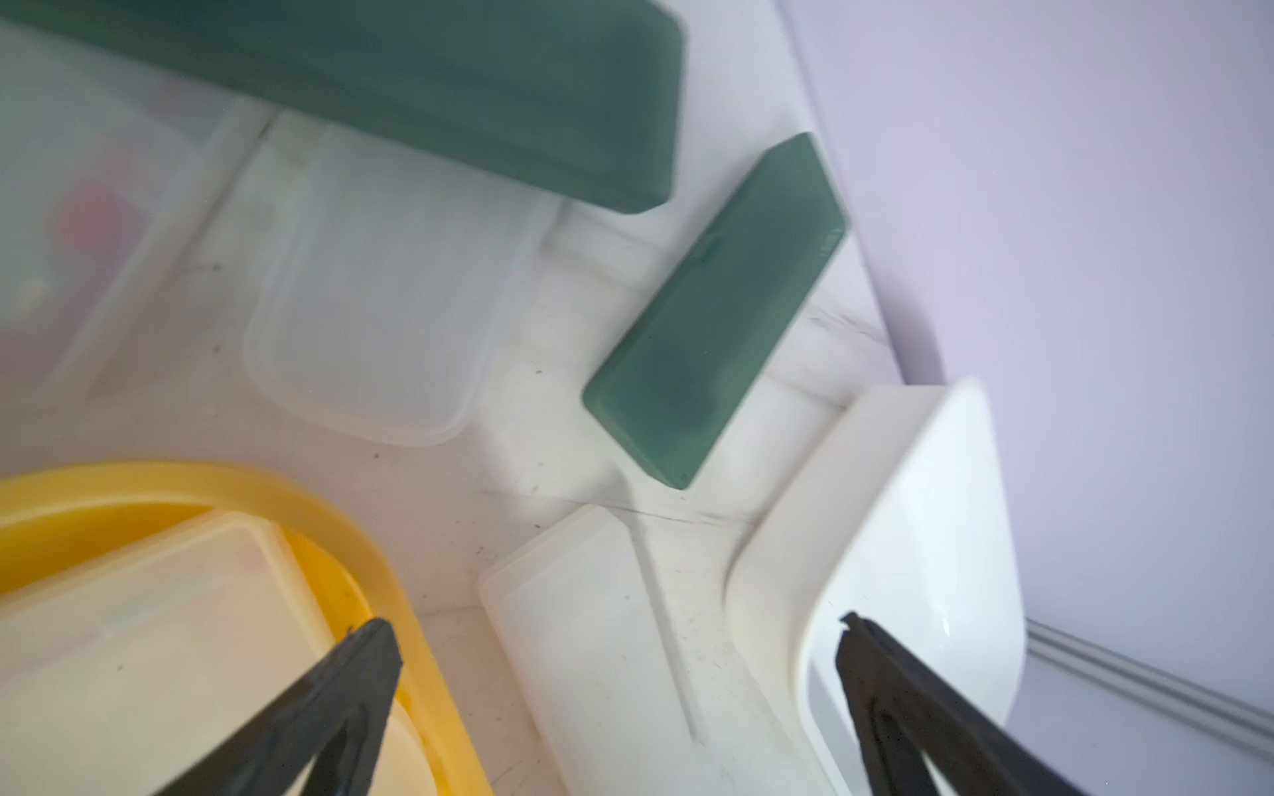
Query: Give the true size of the green case at (x=665, y=391) along its longest axis.
Result: About 0.195 m, I think.
